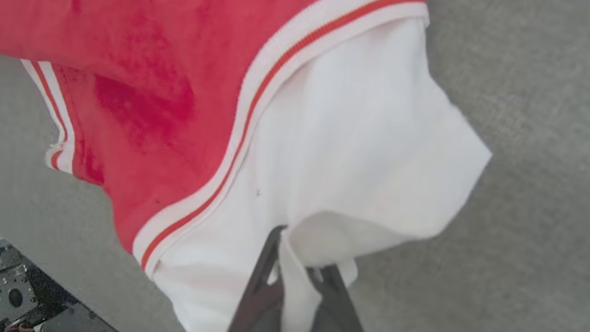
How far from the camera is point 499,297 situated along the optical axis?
143 millimetres

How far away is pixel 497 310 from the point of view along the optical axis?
14.4 cm

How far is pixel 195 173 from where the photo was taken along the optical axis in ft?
0.502

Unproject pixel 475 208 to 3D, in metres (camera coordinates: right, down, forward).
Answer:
(0.070, 0.017, 0.144)

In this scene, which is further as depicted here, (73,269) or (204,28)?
(73,269)

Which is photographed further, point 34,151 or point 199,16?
point 34,151

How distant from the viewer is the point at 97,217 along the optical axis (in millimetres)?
198

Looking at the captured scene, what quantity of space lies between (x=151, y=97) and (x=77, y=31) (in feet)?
0.141

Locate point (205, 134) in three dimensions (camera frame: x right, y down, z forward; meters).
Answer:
(-0.037, -0.013, 0.153)

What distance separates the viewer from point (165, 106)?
0.162 m

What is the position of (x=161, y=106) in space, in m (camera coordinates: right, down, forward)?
(-0.059, -0.026, 0.162)

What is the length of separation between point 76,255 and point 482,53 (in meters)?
0.227

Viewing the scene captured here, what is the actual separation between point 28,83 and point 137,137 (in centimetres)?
9.9

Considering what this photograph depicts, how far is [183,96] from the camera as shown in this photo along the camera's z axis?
0.515ft

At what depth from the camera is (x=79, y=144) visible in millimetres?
178

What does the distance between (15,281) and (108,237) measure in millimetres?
381

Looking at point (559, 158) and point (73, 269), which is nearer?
point (559, 158)

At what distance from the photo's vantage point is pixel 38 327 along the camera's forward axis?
45.1 cm

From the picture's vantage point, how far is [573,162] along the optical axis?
136mm

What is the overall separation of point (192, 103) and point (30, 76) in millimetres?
119
